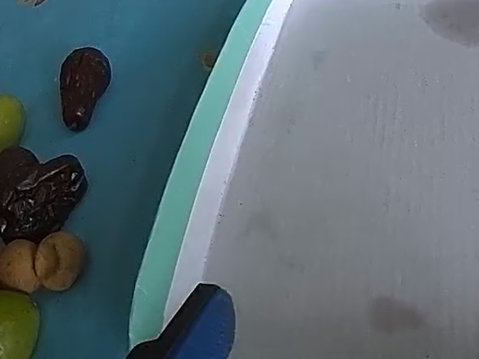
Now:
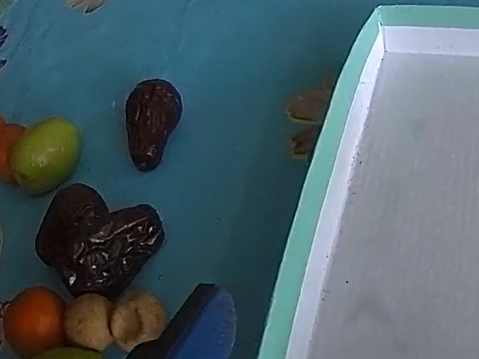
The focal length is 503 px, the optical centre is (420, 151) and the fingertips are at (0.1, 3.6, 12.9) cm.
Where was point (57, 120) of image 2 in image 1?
[2, 96]
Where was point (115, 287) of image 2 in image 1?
[40, 231]
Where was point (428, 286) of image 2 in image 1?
[316, 202]
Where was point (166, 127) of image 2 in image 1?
[95, 89]
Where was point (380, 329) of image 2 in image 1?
[268, 245]
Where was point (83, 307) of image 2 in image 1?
[12, 251]
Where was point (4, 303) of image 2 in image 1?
out of view
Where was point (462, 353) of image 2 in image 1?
[347, 264]
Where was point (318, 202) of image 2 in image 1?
[210, 133]
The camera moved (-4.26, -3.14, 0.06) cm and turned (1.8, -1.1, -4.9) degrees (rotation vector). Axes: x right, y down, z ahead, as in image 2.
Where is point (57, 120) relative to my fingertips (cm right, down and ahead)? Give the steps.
Match in image 1: (2, 96)
Lens distortion: too large to triangulate
Estimated depth ≈ 24.5 cm
Right of the camera ≈ -21.9 cm
Down from the camera ≈ -1.9 cm
Offset = (right, down, depth) - fingertips = (-21.9, -1.9, 24.5) - (0.1, 3.6, 12.9) = (-22.0, -5.5, 11.6) cm
Would closing now pinch that exact spot? no
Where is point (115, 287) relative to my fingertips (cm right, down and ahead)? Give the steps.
Match in image 1: (40, 231)
Lens distortion: too large to triangulate
Estimated depth ≈ 18.6 cm
Right of the camera ≈ -13.5 cm
Down from the camera ≈ 6.0 cm
Offset = (right, down, depth) - fingertips = (-13.5, 6.0, 18.6) - (0.1, 3.6, 12.9) = (-13.6, 2.4, 5.7) cm
Would closing now pinch that exact spot? no
